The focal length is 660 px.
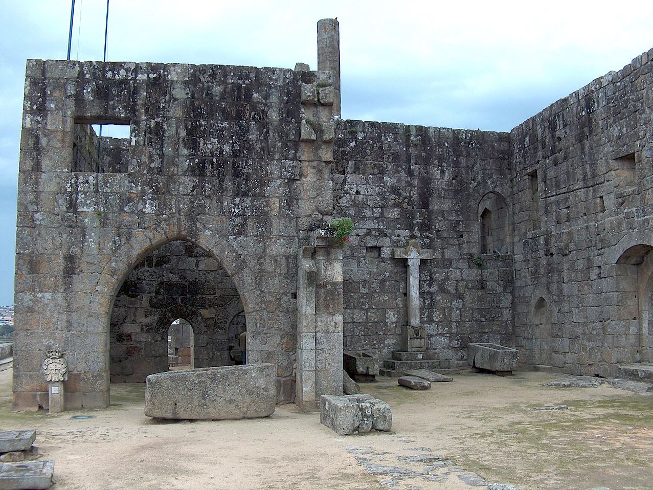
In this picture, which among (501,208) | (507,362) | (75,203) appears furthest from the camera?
(501,208)

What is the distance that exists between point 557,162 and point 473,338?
439 cm

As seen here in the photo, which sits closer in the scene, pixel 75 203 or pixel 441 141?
pixel 75 203

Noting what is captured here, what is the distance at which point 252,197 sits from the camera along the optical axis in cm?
996

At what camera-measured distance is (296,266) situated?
995 cm

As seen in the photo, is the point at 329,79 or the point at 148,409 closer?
the point at 148,409

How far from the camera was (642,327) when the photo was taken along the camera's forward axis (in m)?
11.7

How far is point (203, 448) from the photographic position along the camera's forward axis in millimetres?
6610

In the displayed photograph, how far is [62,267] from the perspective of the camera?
9.49 meters

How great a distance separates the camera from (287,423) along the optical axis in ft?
26.8

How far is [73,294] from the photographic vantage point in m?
9.47

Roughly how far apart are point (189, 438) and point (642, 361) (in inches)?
332

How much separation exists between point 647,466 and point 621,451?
61cm

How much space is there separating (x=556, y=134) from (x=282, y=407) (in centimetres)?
836

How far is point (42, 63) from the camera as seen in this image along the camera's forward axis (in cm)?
975

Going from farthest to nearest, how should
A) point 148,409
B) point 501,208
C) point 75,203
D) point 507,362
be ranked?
point 501,208, point 507,362, point 75,203, point 148,409

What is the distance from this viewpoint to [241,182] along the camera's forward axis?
392 inches

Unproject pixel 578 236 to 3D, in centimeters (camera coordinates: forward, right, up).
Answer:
(1298, 498, 18)

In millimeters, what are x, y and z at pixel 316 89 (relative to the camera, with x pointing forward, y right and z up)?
(10180, -151, 2415)

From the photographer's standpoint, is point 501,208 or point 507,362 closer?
point 507,362

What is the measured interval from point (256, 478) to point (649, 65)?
381 inches

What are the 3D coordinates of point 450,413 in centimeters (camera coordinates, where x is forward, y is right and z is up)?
(906, 172, -232)

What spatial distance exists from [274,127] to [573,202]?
21.5 ft
